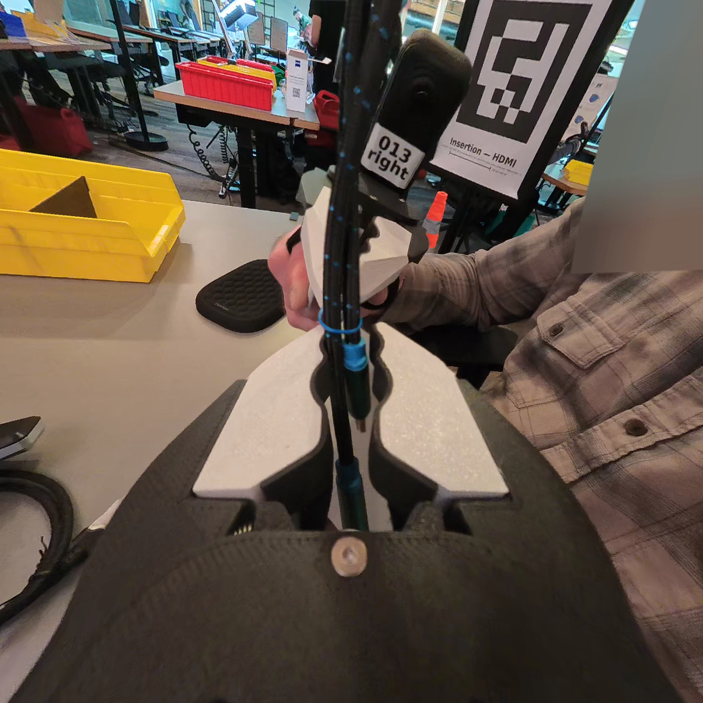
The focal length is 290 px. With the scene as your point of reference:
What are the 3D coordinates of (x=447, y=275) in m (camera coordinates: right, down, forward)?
(0.134, -0.107, 0.412)

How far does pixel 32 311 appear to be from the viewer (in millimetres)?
389

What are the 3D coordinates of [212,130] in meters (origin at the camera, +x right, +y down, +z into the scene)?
(-1.845, -2.926, 3.906)

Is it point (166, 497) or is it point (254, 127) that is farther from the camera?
point (254, 127)

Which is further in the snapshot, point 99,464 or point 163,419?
point 163,419

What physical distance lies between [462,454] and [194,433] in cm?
6.7

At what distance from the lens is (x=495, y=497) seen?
6.2 centimetres

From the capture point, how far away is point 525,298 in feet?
1.295

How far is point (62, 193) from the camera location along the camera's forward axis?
1.490 feet

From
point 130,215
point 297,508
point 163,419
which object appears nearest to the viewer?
point 297,508

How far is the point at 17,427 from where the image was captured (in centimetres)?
25.1

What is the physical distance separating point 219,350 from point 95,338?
0.496ft

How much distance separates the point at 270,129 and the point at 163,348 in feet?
5.250

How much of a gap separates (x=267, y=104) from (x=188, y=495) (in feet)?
6.335

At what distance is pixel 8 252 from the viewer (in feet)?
1.308

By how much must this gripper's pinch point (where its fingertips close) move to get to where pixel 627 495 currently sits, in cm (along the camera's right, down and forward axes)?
(19.0, 11.0, 6.1)

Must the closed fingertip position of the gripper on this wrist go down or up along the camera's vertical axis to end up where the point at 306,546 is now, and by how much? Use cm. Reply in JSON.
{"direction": "down", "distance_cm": 4.4}

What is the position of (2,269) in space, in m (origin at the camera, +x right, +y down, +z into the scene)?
(-0.492, -0.116, 0.416)

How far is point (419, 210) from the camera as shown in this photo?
329.8cm

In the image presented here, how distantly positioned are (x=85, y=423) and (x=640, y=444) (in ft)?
1.592

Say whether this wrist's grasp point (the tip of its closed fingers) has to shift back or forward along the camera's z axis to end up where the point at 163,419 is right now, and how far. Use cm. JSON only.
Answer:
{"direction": "forward", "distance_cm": 17.7}

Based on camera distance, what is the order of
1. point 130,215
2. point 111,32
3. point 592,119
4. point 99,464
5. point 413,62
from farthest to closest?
point 111,32 > point 592,119 > point 130,215 > point 99,464 > point 413,62

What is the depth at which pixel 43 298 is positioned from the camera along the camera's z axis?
16.06 inches

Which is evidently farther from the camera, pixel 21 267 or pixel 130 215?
pixel 130 215

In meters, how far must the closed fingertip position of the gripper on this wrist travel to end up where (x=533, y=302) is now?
0.353

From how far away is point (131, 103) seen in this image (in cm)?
361.7

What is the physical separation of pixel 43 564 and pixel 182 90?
6.489 feet
